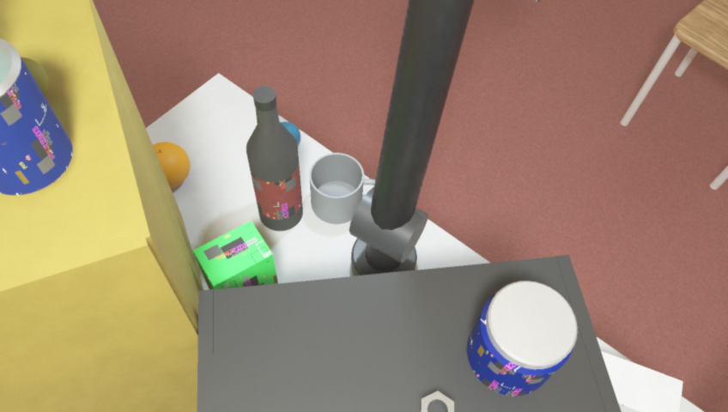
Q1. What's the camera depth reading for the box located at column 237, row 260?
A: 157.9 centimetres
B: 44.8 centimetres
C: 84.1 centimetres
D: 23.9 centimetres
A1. C

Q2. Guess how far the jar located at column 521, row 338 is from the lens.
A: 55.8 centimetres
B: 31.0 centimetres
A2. A

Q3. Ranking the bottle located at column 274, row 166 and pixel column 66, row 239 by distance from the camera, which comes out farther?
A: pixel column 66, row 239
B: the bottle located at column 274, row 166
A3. B

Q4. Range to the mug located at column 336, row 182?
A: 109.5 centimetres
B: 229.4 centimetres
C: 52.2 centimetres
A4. A

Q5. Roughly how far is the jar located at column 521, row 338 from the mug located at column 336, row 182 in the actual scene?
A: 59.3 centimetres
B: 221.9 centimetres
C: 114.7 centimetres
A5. A

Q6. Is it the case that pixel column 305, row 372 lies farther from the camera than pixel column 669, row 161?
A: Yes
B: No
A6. B

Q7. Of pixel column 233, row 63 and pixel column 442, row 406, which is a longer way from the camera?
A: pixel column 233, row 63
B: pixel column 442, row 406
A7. A

